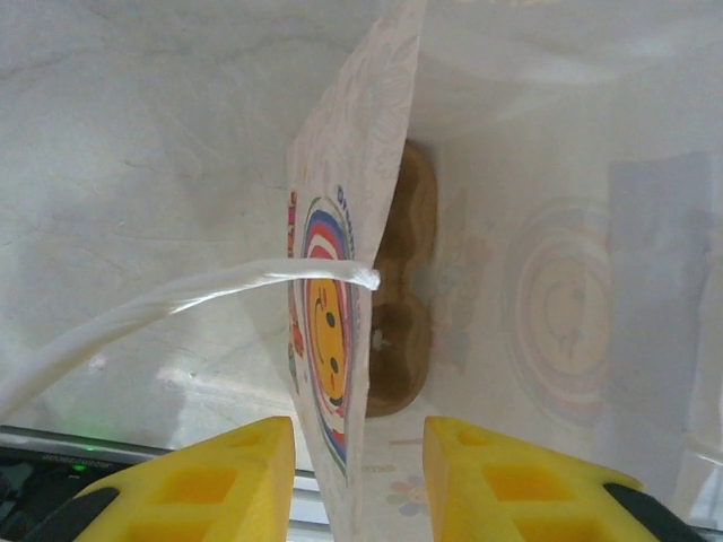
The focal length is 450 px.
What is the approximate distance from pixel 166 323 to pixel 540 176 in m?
0.286

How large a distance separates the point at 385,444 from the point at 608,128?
0.246m

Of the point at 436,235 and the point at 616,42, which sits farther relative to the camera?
the point at 436,235

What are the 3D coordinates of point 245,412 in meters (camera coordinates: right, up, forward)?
(-0.092, -0.118, 0.371)

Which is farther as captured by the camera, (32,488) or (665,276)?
(32,488)

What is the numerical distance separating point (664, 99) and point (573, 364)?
11.8cm

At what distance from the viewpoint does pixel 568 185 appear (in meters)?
0.193

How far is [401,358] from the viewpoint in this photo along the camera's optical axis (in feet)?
1.188

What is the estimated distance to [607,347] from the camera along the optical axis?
0.185 m

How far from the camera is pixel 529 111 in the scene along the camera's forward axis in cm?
20.4

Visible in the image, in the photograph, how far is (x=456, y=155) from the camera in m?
0.288

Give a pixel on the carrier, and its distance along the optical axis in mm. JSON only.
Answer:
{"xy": [407, 328], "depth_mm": 353}

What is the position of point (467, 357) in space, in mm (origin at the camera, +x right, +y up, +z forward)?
(78, -59, 310)

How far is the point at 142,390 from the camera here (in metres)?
0.348

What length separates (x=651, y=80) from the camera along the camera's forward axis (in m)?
0.146

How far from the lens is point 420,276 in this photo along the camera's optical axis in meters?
0.355

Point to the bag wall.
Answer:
(339, 305)

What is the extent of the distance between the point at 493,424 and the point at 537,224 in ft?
0.446

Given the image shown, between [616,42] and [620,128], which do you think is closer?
[616,42]
